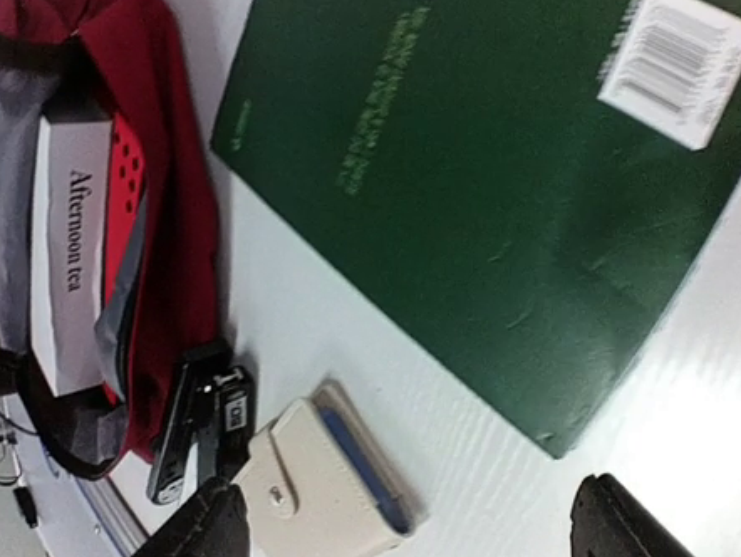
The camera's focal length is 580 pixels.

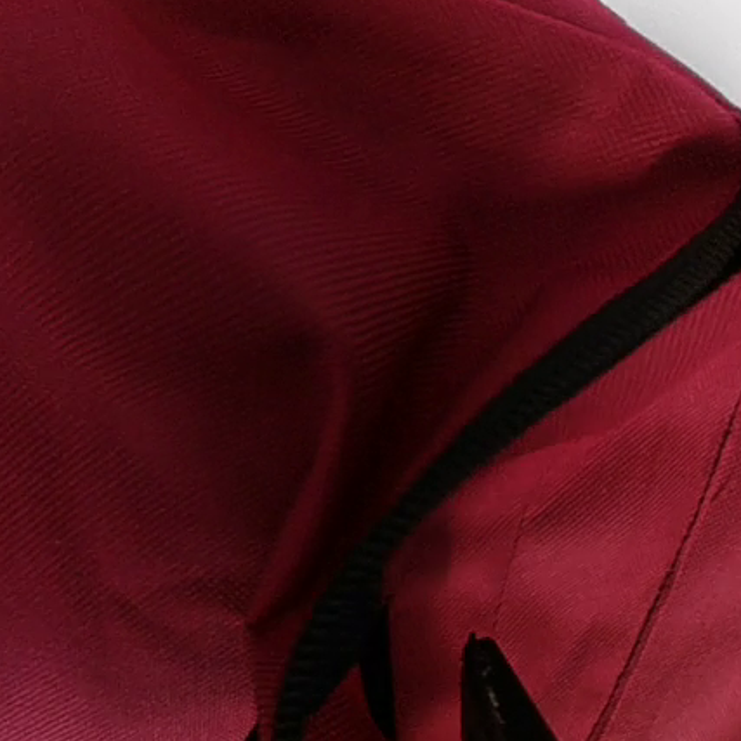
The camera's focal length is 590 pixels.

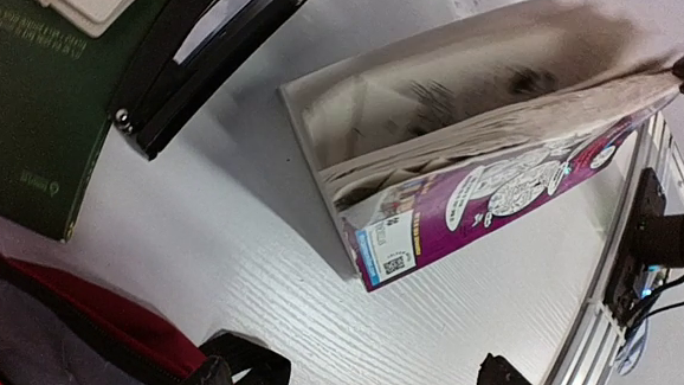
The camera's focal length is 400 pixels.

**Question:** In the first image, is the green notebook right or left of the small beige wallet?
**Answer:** right

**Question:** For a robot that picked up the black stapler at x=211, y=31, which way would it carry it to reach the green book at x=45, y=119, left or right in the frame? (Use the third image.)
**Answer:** left

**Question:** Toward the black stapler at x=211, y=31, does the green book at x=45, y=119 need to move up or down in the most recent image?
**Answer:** up

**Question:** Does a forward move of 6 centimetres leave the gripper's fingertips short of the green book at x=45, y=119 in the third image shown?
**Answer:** yes

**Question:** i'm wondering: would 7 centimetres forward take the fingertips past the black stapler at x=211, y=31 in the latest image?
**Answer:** no

